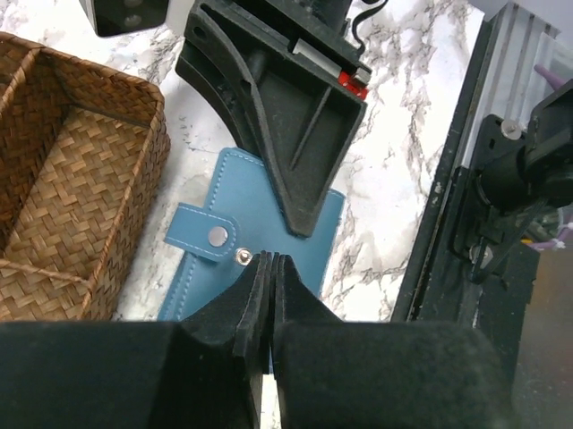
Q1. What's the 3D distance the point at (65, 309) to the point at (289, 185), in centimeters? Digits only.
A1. 22.2

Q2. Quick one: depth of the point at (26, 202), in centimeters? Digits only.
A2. 29.0

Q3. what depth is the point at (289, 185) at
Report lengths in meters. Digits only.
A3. 0.182

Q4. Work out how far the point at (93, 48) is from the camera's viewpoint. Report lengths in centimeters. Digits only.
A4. 33.9

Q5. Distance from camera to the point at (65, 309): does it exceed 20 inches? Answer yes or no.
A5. no

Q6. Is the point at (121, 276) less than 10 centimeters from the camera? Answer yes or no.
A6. no

